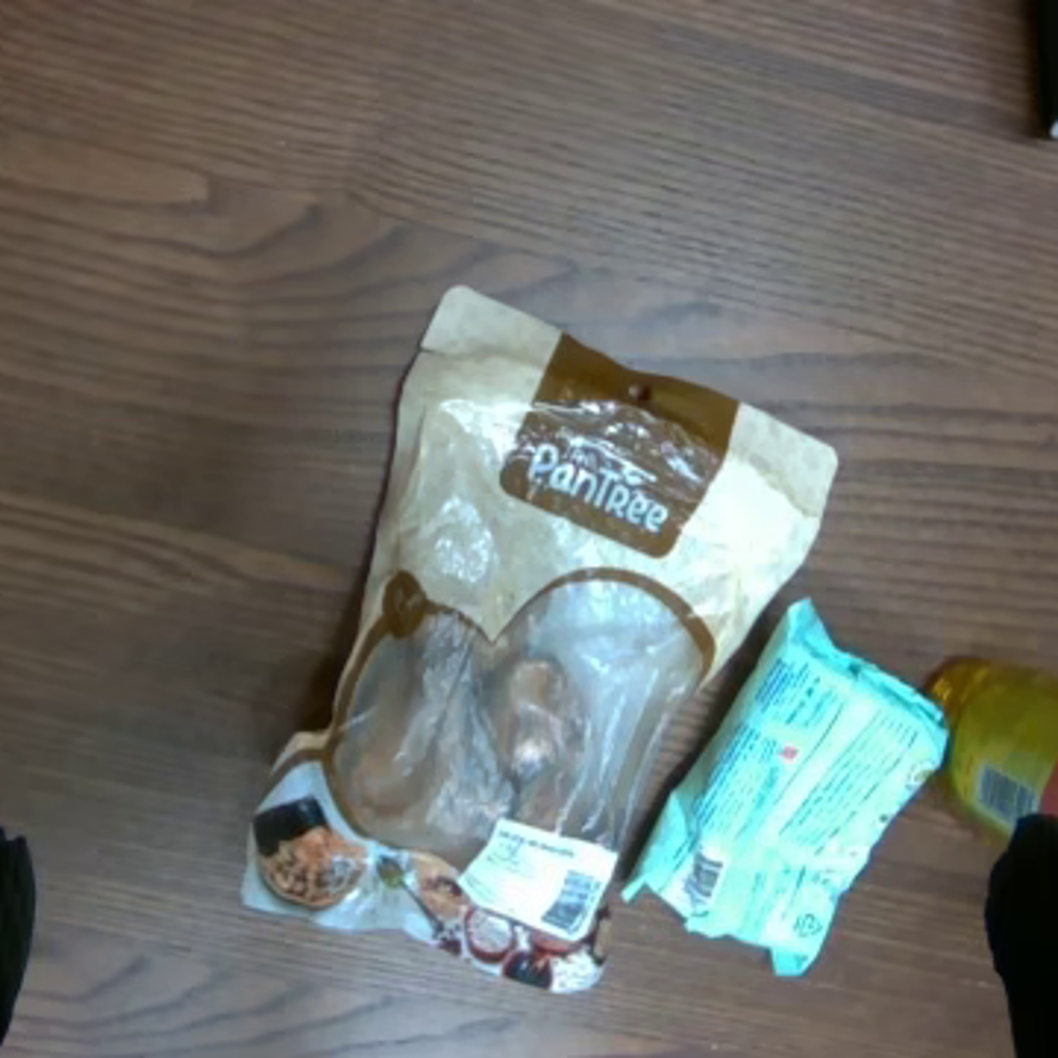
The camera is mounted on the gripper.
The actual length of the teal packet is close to 11.5 cm.
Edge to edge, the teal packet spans 7.1 cm.
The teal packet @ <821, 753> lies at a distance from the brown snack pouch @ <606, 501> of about 11.7 cm.
